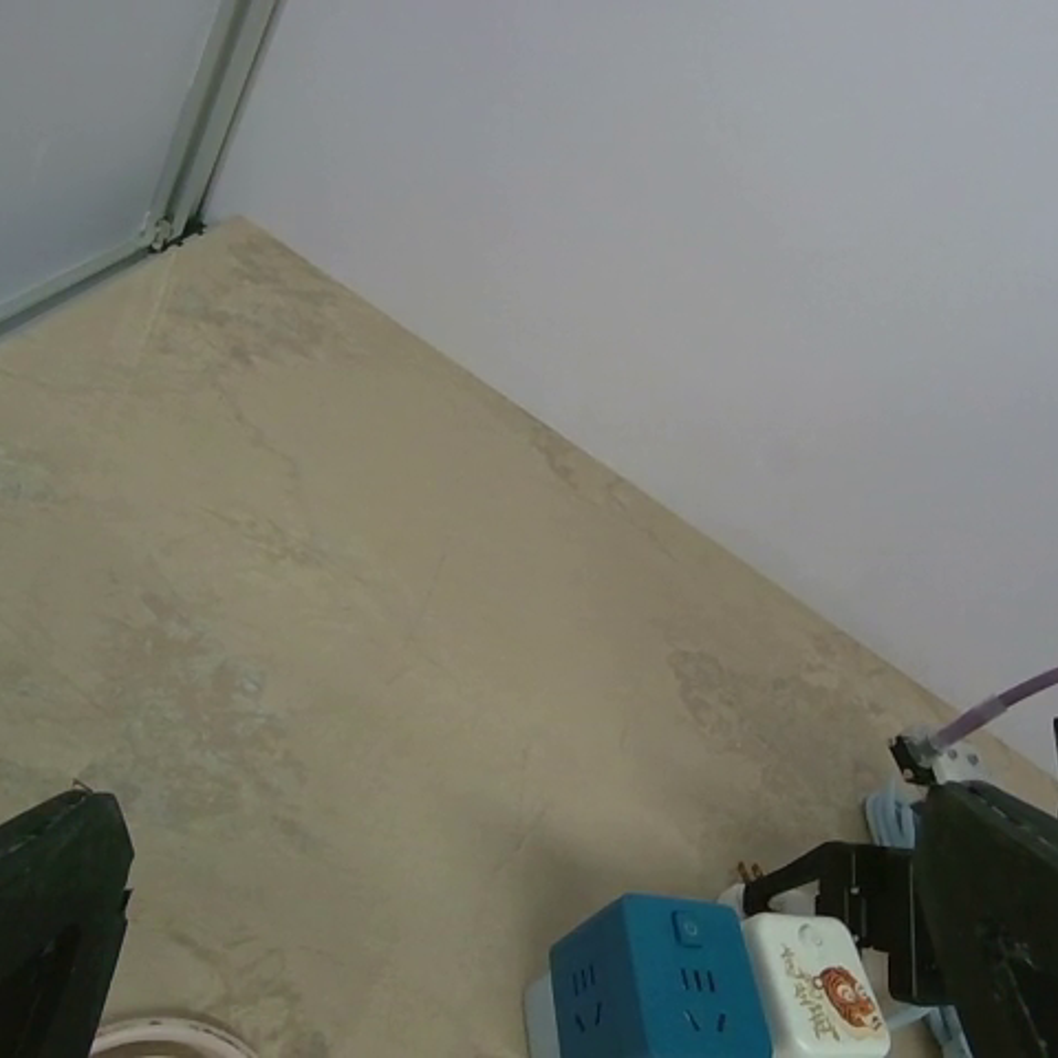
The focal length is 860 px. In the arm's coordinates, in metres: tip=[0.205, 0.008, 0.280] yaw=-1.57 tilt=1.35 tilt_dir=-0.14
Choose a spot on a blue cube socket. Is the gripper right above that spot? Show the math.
Blue cube socket: pixel (651, 999)
Going straight down, the gripper lands: below the image
Gap right in the image ≈ 0.173 m
Gap up in the image ≈ 0.078 m
Image right, in the arm's axes = (cos(yaw), sin(yaw)) = (cos(-1.57), sin(-1.57)) = (0.001, -1.000)
Image up, in the arm's axes = (-sin(yaw), cos(yaw)) = (1.000, 0.001)
Move = gap right × image right + gap up × image up = 0.173 × (0.001, -1.000) + 0.078 × (1.000, 0.001) = (0.078, -0.173) m
Target = tip + move = (0.205, 0.008) + (0.078, -0.173) = (0.283, -0.165) m
Length of the move = √(0.078² + (-0.173)²) = 0.190 m
Lined up (within 0.02 m)? 0.190 ≥ 0.02, so no
